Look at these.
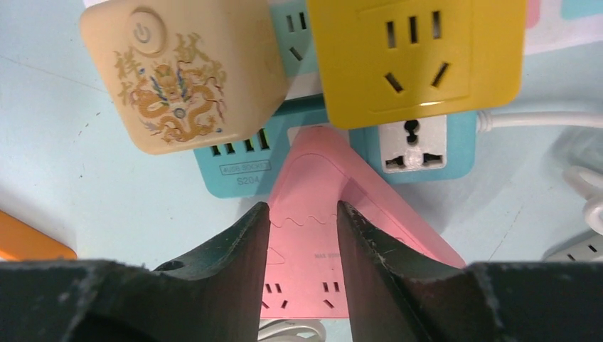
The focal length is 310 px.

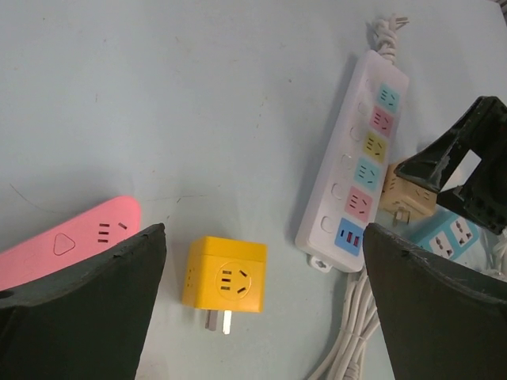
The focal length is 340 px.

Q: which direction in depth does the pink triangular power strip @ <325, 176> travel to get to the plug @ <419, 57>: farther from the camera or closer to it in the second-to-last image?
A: closer
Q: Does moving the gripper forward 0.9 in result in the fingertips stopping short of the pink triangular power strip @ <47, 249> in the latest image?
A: yep
